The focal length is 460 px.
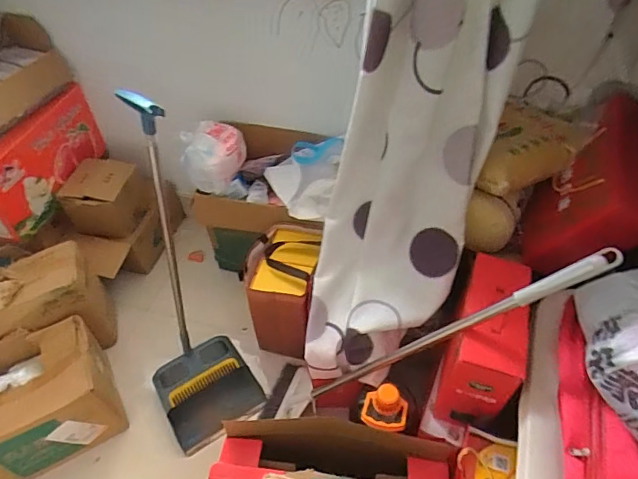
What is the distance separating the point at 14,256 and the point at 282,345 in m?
0.75

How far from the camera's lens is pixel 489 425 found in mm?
871

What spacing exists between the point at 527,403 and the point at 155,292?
42.07 inches

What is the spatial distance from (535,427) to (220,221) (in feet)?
2.90

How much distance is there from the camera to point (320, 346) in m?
0.98

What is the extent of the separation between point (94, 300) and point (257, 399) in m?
0.50

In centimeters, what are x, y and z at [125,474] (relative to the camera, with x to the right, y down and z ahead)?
(-47.2, 57.3, 110.9)

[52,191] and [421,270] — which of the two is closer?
[421,270]

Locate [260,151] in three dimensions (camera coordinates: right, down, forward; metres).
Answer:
(-0.176, -0.265, 1.370)

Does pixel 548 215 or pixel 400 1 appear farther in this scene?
pixel 548 215

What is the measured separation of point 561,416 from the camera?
723 millimetres

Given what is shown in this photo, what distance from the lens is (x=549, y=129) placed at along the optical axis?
100.5 centimetres

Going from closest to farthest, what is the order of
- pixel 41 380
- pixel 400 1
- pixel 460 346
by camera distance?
pixel 400 1 < pixel 460 346 < pixel 41 380

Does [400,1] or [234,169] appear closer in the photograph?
[400,1]

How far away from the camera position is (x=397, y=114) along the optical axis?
823 millimetres

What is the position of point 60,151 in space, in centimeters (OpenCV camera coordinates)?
(-76.2, -26.0, 134.4)

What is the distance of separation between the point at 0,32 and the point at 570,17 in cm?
144.0

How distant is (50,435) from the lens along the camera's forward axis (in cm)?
100.7

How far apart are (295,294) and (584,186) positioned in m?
0.66

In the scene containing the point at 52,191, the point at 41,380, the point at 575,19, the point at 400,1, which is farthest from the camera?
the point at 52,191

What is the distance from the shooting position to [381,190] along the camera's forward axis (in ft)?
3.08

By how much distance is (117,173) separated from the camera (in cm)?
132.7

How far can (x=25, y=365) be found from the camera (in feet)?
3.63
